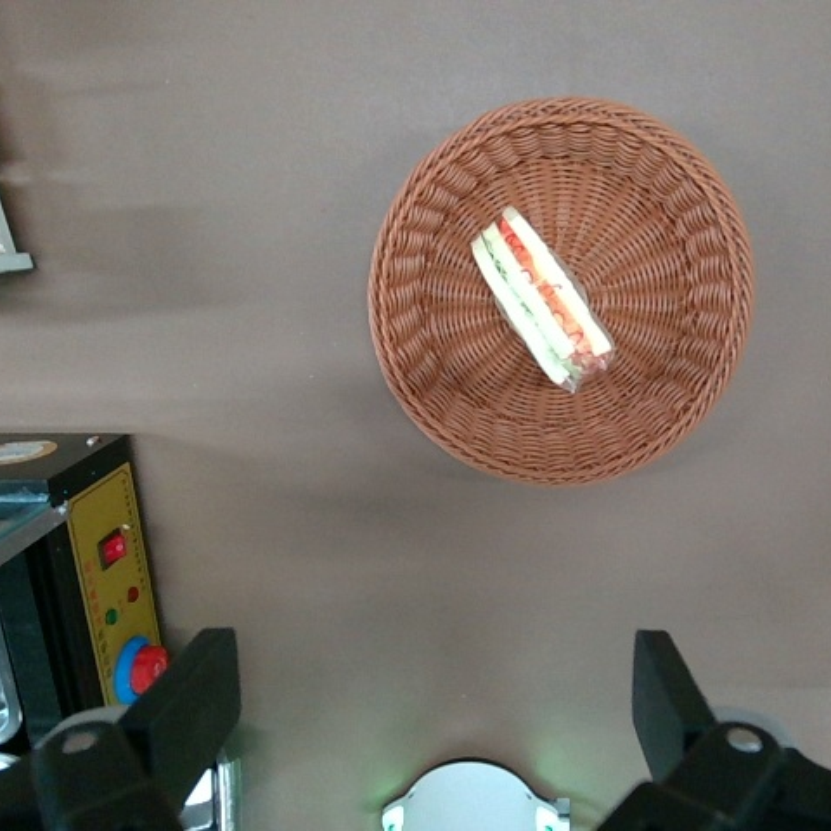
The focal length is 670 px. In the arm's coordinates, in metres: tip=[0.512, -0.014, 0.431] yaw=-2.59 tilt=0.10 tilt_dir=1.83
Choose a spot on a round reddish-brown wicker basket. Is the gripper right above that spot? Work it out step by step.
Round reddish-brown wicker basket: at (437, 383)
Going straight down, the gripper lands at: (488, 357)
Offset right in the picture ≈ -0.043 m
Offset up in the picture ≈ -0.020 m
Picture right, in the arm's axes = (cos(yaw), sin(yaw)) = (cos(-2.59), sin(-2.59)) = (-0.852, -0.524)
Picture up, in the arm's axes = (-sin(yaw), cos(yaw)) = (0.524, -0.852)
Move = offset right × picture right + offset up × picture up = -0.043 × (-0.852, -0.524) + (-0.020) × (0.524, -0.852) = (0.026, 0.040) m
New position = tip + move = (0.512, -0.014) + (0.026, 0.040) = (0.538, 0.026) m
Length of the move = √(0.026² + 0.040²) = 0.048 m
Lined up (within 0.02 m)? 0.048 ≥ 0.02, so no
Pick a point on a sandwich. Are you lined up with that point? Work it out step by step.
Sandwich: at (539, 300)
Going straight down, the gripper lands at: (488, 357)
Offset right in the picture ≈ 0.039 m
Offset up in the picture ≈ 0.055 m
Picture right, in the arm's axes = (cos(yaw), sin(yaw)) = (cos(-2.59), sin(-2.59)) = (-0.852, -0.524)
Picture up, in the arm's axes = (-sin(yaw), cos(yaw)) = (0.524, -0.852)
Move = offset right × picture right + offset up × picture up = 0.039 × (-0.852, -0.524) + 0.055 × (0.524, -0.852) = (-0.004, -0.067) m
New position = tip + move = (0.512, -0.014) + (-0.004, -0.067) = (0.508, -0.081) m
Length of the move = √((-0.004)² + (-0.067)²) = 0.067 m
Lined up (within 0.02 m)? 0.067 ≥ 0.02, so no
